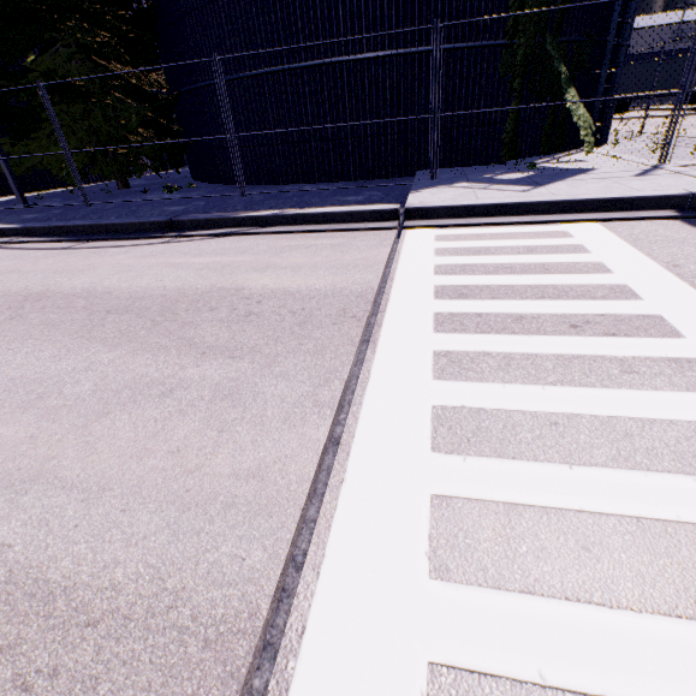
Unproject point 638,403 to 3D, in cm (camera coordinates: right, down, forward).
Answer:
(178, 34, 239)

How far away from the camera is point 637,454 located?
6.72ft

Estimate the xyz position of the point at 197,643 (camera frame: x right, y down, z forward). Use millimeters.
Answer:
(-565, 1110, 1452)

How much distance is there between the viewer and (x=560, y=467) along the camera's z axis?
202cm

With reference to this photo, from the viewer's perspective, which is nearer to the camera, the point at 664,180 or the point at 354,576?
the point at 354,576

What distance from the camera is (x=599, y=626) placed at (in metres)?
1.40

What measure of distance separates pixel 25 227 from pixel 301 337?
8.70 meters

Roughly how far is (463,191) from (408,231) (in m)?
2.11

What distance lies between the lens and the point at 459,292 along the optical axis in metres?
4.04

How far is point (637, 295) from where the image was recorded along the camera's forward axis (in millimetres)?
3654

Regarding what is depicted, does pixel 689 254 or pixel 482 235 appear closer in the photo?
pixel 689 254

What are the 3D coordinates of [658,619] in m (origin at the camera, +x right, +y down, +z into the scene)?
(1.12, 0.98, 1.41)

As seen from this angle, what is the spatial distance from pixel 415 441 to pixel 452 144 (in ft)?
35.8

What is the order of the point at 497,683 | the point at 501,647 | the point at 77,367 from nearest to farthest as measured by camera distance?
the point at 497,683, the point at 501,647, the point at 77,367

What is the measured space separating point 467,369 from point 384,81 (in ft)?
33.3

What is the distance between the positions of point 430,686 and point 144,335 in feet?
11.8

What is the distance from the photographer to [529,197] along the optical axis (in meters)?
6.45

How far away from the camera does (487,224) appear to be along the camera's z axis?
619 centimetres

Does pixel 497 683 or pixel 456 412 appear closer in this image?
pixel 497 683

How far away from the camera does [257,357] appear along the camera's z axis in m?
3.23

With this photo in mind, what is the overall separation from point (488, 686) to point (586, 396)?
179 cm

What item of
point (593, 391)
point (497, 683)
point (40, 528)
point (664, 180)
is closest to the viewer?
point (497, 683)

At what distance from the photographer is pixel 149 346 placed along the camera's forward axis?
11.7ft
